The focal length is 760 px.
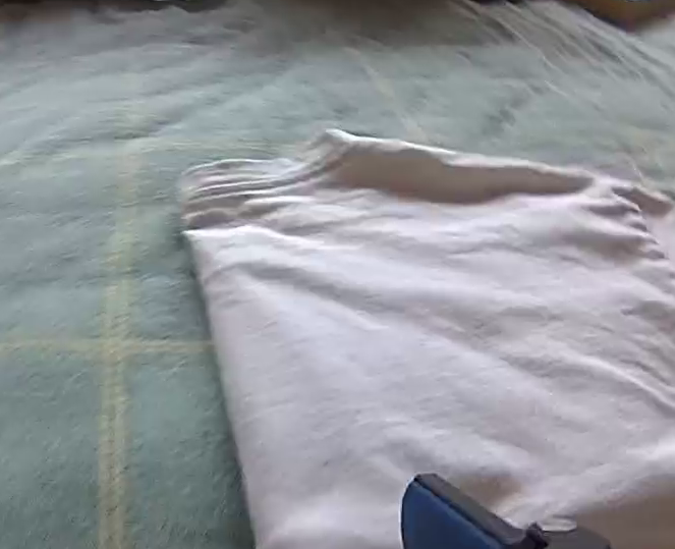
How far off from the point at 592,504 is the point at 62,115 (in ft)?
1.17

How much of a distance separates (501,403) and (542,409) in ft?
0.05

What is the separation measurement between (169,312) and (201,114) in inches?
6.92

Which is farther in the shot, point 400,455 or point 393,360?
point 393,360

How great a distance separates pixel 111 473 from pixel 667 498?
0.19 m

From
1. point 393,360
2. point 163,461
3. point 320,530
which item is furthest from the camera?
point 393,360

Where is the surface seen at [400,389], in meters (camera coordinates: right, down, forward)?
(0.022, 0.039, 0.260)

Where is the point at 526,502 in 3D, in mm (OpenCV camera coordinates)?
(61, 69, 226)

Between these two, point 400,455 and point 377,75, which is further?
point 377,75

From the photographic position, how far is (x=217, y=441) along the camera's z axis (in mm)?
249

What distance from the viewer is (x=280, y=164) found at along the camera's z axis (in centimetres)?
37.4

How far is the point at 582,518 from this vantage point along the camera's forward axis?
22.5 cm

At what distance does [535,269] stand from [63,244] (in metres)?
0.21

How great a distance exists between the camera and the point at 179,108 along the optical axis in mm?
439

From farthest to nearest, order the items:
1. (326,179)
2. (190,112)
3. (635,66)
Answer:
1. (635,66)
2. (190,112)
3. (326,179)

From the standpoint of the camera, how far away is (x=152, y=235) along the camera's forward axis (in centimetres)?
33.6

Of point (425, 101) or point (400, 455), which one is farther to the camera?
point (425, 101)

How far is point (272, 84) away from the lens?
1.579 feet

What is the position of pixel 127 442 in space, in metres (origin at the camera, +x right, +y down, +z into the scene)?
(-0.069, 0.056, 0.243)

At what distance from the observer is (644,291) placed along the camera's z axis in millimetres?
314

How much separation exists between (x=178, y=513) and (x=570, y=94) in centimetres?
41.5

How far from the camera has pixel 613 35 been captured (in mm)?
673

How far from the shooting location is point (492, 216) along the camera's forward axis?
354mm
